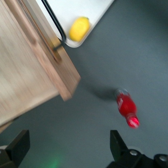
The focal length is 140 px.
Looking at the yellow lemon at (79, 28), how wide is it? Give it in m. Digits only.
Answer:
0.052
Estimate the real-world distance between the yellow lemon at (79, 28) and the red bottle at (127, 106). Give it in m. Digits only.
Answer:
0.275
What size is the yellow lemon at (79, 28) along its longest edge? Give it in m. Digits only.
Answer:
0.081
